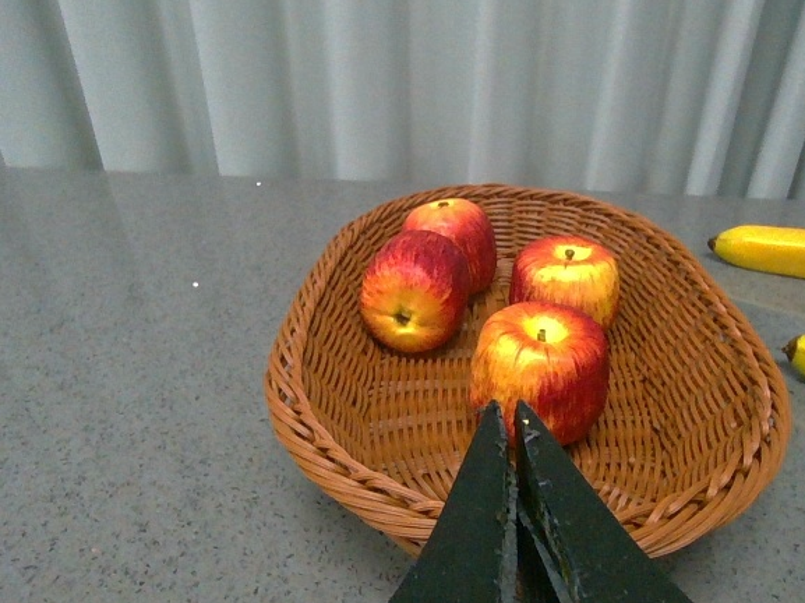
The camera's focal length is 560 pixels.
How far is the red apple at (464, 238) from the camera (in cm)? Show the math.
True span ≈ 6.6 cm
Endpoints: (427, 203), (495, 267)
Apparent span = √((495 − 427)² + (267 − 203)²) = 93 px
Distance from the camera = focal length × true span / apparent span = 560 × 6.6 / 93 = 39.7 cm
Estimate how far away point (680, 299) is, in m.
0.339
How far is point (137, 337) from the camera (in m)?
0.386
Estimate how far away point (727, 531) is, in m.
0.255
